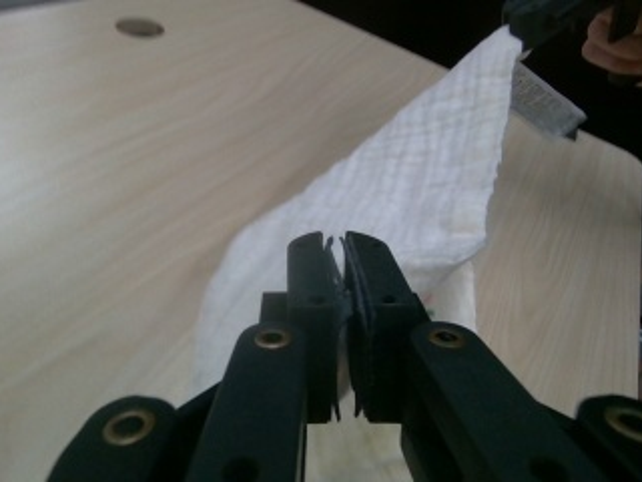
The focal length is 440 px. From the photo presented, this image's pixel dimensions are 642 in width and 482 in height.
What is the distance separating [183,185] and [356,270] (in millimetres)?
235

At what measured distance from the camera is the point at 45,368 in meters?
0.192

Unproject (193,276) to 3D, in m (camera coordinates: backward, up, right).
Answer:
(-0.248, -0.020, -0.074)

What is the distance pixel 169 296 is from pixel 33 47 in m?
0.301

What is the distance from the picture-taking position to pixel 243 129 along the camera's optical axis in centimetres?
36.3

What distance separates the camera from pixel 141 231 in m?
0.261

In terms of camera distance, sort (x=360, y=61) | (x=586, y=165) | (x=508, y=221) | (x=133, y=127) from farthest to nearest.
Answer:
(x=360, y=61), (x=586, y=165), (x=508, y=221), (x=133, y=127)

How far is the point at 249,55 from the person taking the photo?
0.461m

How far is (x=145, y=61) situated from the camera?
400mm

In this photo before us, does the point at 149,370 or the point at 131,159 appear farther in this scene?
the point at 131,159

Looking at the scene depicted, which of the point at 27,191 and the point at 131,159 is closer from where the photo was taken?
the point at 27,191

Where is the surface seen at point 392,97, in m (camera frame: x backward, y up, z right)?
(-0.470, 0.153, 0.075)

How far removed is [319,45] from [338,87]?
100mm

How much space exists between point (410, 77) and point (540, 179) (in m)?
0.194

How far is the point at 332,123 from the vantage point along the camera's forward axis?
15.90 inches

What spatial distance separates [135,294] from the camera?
230 mm

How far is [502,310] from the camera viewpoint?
0.957 feet

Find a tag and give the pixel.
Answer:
[544, 99]
